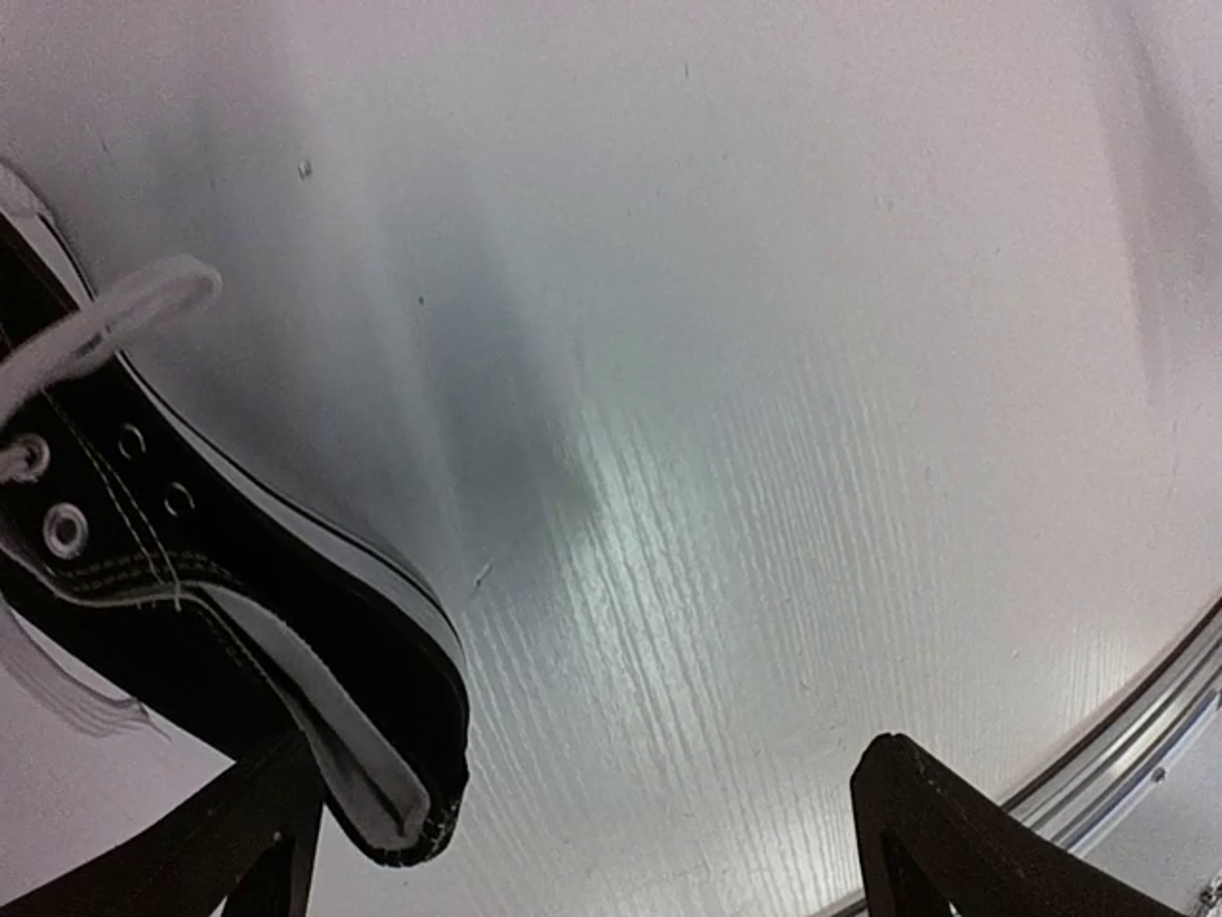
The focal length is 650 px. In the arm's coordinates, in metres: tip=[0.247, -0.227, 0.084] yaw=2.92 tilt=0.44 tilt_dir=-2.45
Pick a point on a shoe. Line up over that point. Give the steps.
Shoe: at (252, 621)
Spot straight below the gripper: (512, 606)
Offset right in the picture ~ -0.060 m
Offset up in the picture ~ 0.014 m, ignoring height (the point only appears below the landing spot because of the viewpoint)
Picture right, in the arm's axes = (cos(yaw), sin(yaw)) = (cos(2.92), sin(2.92)) = (-0.976, 0.220)
Picture up, in the arm's axes = (-sin(yaw), cos(yaw)) = (-0.220, -0.976)
Move = offset right * picture right + offset up * picture up = -0.060 * (-0.976, 0.220) + 0.014 * (-0.220, -0.976) = (0.055, -0.027) m
New position = tip + move = (0.247, -0.227) + (0.055, -0.027) = (0.302, -0.254) m
Length of the move = sqrt(0.055**2 + (-0.027)**2) = 0.061 m
Lined up before the move (within 0.02 m)? 0.061 >= 0.02, so no
